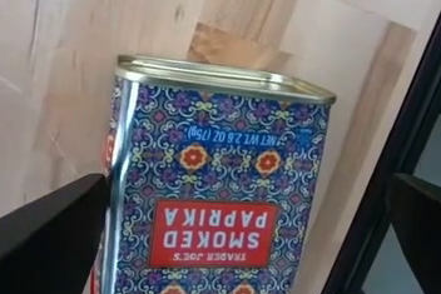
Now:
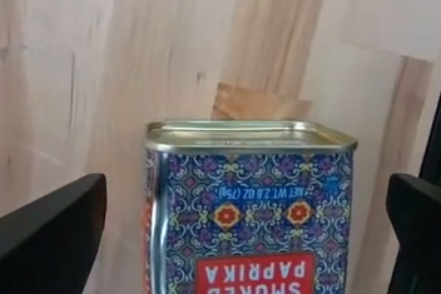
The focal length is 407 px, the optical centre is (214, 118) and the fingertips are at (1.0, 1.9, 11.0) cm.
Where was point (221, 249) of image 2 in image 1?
[183, 191]
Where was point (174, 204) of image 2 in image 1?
[139, 139]
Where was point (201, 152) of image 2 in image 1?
[174, 85]
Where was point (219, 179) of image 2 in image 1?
[190, 118]
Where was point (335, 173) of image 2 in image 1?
[310, 125]
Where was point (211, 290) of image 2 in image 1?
[168, 233]
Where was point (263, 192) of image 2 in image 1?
[235, 136]
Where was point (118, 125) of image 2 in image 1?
[84, 54]
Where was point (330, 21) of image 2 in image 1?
out of view
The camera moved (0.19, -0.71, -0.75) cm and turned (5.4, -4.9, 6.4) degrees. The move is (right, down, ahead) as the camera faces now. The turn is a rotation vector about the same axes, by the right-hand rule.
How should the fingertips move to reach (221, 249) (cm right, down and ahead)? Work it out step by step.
In image 1: (183, 191)
Lens distortion: small
With the camera's turn undone = (183, 191) rotated by (-5.4, 4.9, -6.4) degrees = (228, 232)
Parallax in y = 232 - 249 = -17 px
Pixels from centre = 232 - 118 = 114 px
Depth = (focal length * move down - pixels from centre * move ahead) / parallax = (407 * (-0.71) - 114 * (-0.75)) / (-17) = (-288.97 - (-85.5)) / (-17) = -203.47 / (-17) = 12.0 cm
Right of the camera = (x - centre x) * depth / focal length = (221 - 214) * 12.0 / 407 = 0.2 cm
Down from the camera = (y - centre y) * depth / focal length = (249 - 118) * 12.0 / 407 = 3.9 cm
From the fingertips = (right, down, depth) - fingertips = (0.2, 3.9, 12.0) - (1.0, 1.9, 11.0) = (-0.8, 2.0, 1.0) cm
Between the fingers? no
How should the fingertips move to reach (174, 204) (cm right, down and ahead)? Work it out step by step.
In image 1: (139, 139)
Lens distortion: small
With the camera's turn undone = (139, 139) rotated by (-5.4, 4.9, -6.4) degrees = (179, 184)
Parallax in y = 184 - 204 = -20 px
Pixels from centre = 184 - 118 = 66 px
Depth = (focal length * move down - pixels from centre * move ahead) / parallax = (407 * (-0.71) - 66 * (-0.75)) / (-20) = (-288.97 - (-49.5)) / (-20) = -239.47 / (-20) = 12.0 cm
Right of the camera = (x - centre x) * depth / focal length = (174 - 214) * 12.0 / 407 = -1.2 cm
Down from the camera = (y - centre y) * depth / focal length = (204 - 118) * 12.0 / 407 = 2.5 cm
From the fingertips = (right, down, depth) - fingertips = (-1.2, 2.5, 12.0) - (1.0, 1.9, 11.0) = (-2.2, 0.6, 1.0) cm
Between the fingers? maybe
